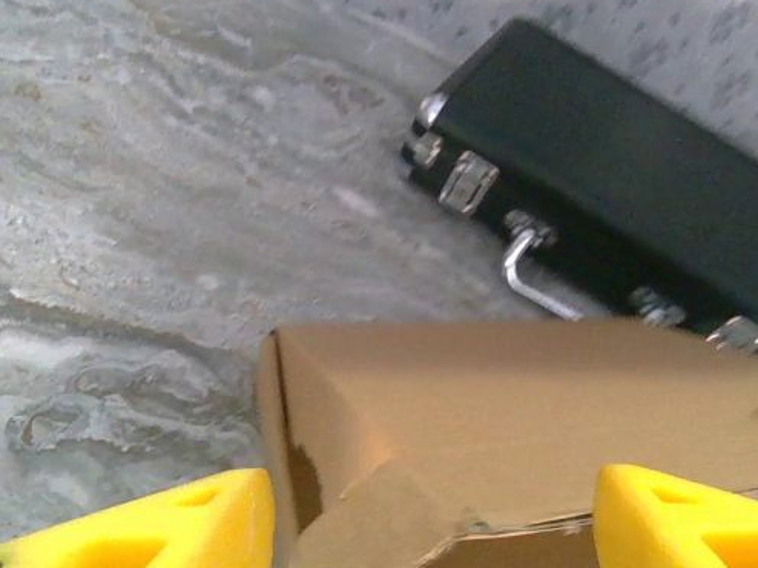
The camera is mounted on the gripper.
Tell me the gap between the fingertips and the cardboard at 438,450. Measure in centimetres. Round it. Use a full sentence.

The distance separating the cardboard at 438,450 from the fingertips is 5 cm.

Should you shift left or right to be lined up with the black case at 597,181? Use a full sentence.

The side of the gripper that the black case at 597,181 is on is the right.

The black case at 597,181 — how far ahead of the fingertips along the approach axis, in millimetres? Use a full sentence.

Moving straight along its axis, the tool tip reaches the level of the black case at 597,181 after 306 mm.

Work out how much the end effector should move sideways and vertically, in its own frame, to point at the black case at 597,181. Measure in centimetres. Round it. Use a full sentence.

In the tool frame, pointing the fingers straight at the black case at 597,181 calls for a shift of 11 cm right and 4 cm down.

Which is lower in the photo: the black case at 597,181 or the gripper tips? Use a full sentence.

In the photo, the gripper tips appear lower than the black case at 597,181.

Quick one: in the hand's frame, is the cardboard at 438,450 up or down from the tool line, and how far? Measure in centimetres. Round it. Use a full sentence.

The up/down offset of the cardboard at 438,450 from the tool axis, in the tool frame, is 3 cm down.

